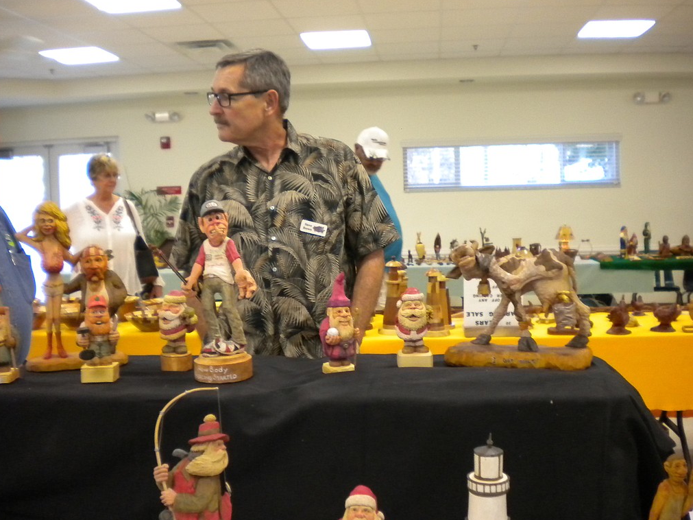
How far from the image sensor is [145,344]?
3293 millimetres

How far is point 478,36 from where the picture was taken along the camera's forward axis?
7360mm

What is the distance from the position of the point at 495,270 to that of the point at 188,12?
5.46m

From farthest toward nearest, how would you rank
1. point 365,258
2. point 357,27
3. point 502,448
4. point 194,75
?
point 194,75 → point 357,27 → point 365,258 → point 502,448

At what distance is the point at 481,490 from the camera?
3.74 feet

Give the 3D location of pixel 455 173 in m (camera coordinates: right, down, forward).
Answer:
(1.55, -1.22, 9.41)

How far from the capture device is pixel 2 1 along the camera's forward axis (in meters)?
5.76

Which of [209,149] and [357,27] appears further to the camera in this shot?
[209,149]

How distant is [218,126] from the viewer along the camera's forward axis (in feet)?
6.01

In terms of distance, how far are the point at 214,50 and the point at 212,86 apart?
6.27m

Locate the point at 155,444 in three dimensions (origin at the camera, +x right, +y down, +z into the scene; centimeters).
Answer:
(-35, 34, 120)

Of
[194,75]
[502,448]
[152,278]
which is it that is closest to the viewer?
[502,448]

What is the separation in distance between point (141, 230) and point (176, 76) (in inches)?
228

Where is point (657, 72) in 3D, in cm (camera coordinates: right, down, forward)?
(398, -240, 854)

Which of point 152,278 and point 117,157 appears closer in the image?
point 152,278

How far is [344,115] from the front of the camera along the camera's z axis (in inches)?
369

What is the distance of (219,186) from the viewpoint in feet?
6.32

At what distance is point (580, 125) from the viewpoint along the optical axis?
9.09m

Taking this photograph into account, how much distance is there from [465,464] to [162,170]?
9215 millimetres

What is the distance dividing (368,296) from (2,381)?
3.28ft

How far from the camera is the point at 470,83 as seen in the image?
357 inches

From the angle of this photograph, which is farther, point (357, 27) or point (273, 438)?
point (357, 27)

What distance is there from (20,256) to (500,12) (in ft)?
18.7
